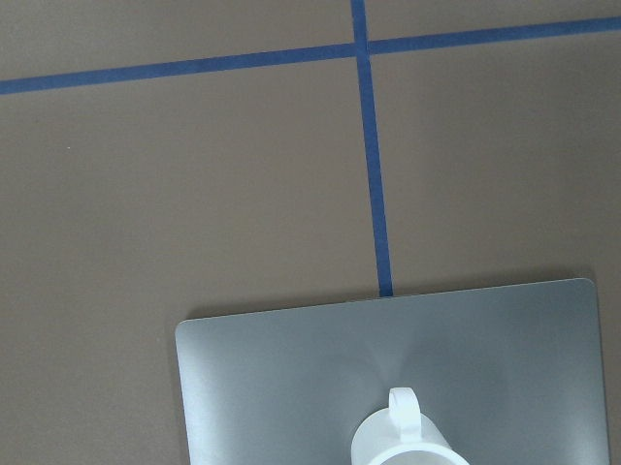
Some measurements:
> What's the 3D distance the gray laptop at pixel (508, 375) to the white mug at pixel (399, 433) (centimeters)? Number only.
10.9
